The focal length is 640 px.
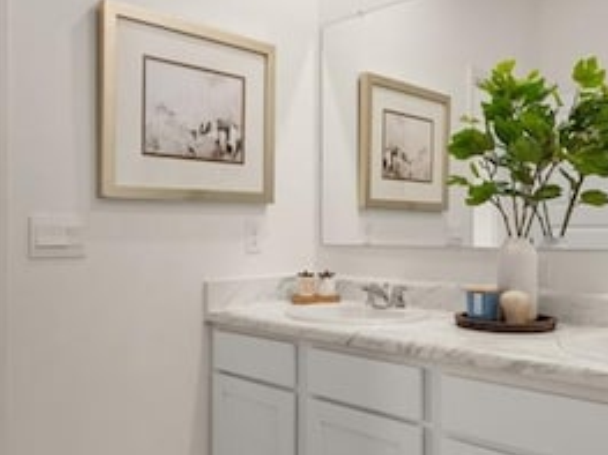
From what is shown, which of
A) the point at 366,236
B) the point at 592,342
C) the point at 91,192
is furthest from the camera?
the point at 366,236

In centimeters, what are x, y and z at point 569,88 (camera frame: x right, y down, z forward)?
(78, -41, 188)

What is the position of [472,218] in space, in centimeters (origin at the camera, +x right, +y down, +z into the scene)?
(55, -3, 209)

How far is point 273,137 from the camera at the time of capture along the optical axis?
2355mm

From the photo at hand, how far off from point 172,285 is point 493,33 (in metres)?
1.31

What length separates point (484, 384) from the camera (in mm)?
1447

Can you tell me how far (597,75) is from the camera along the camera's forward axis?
172 cm

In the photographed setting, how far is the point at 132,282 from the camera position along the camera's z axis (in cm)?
198

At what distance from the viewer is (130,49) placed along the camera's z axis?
195 cm

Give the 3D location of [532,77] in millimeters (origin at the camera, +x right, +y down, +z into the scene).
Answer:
(661, -435, 1853)

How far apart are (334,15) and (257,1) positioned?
1.08 ft

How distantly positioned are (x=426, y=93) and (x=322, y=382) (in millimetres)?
1067

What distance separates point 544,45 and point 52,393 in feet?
5.79

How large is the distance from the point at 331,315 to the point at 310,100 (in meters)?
0.89

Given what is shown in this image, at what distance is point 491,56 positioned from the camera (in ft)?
6.63

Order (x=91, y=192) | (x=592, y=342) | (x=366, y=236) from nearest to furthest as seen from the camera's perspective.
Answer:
(x=592, y=342), (x=91, y=192), (x=366, y=236)

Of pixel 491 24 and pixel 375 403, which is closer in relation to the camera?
pixel 375 403

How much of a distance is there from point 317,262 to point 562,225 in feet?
3.22

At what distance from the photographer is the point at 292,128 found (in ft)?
8.06

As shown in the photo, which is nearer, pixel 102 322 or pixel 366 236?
pixel 102 322

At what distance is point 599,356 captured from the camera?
1343 millimetres

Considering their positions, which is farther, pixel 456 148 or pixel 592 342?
pixel 456 148

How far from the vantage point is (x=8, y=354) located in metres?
1.71
